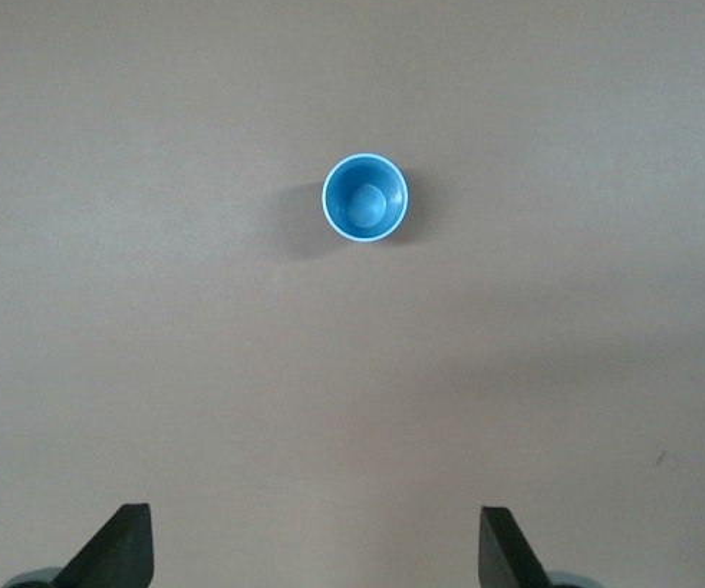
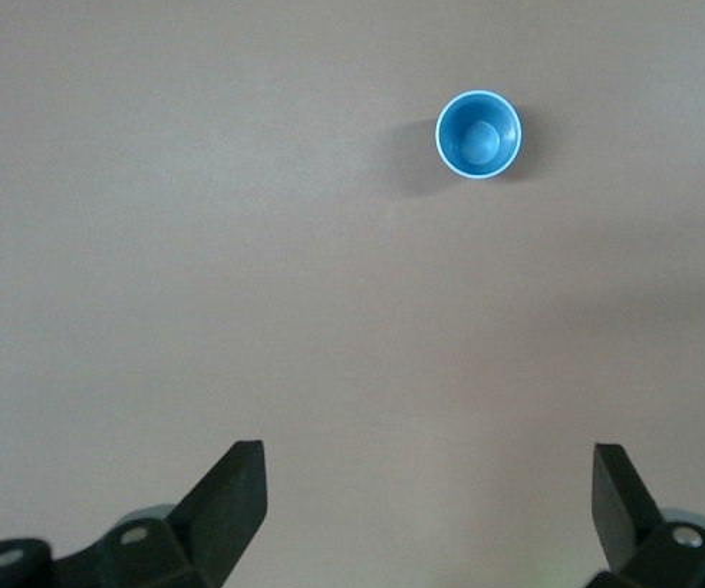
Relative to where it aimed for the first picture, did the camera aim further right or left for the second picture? left
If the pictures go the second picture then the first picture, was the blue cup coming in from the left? no
